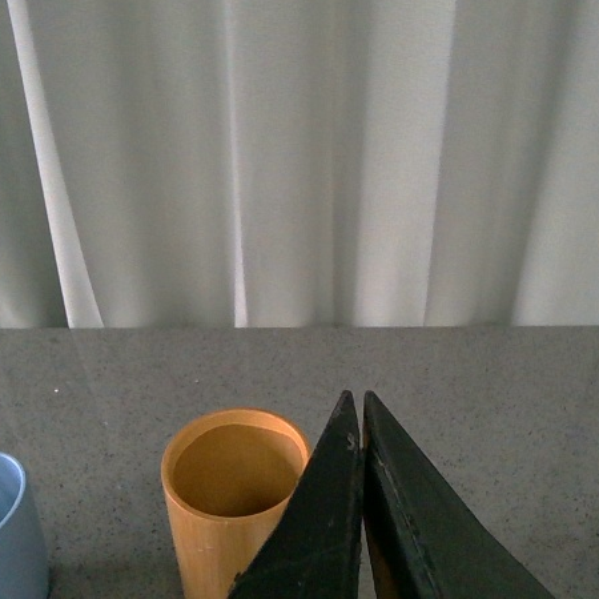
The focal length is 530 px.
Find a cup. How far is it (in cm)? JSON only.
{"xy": [233, 466], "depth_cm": 32.8}
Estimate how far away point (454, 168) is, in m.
0.53
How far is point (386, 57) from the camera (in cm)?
48.3
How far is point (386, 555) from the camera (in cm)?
7.6
